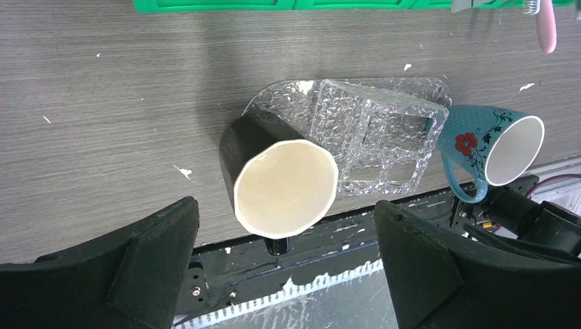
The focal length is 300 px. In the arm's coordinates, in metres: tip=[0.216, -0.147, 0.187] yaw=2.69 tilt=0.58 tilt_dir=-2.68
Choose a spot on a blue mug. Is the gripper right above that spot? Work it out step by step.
Blue mug: at (490, 138)
Where the gripper would land: (249, 154)
Error right in the picture: about 0.251 m
Error up in the picture: about -0.018 m, after correcting for the viewing angle (in raw pixels, the point is above the landing spot)
Picture right, in the arm's axes = (cos(yaw), sin(yaw)) = (cos(2.69), sin(2.69)) = (-0.900, 0.436)
Picture up, in the arm's axes = (-sin(yaw), cos(yaw)) = (-0.436, -0.900)
Move = error right * picture right + error up * picture up = 0.251 * (-0.900, 0.436) + (-0.018) * (-0.436, -0.900) = (-0.218, 0.126) m
New position = tip + move = (0.216, -0.147) + (-0.218, 0.126) = (-0.002, -0.021) m
Distance to move = sqrt((-0.218)^2 + 0.126^2) = 0.252 m
Lined up (within 0.02 m)? 0.252 >= 0.02, so no
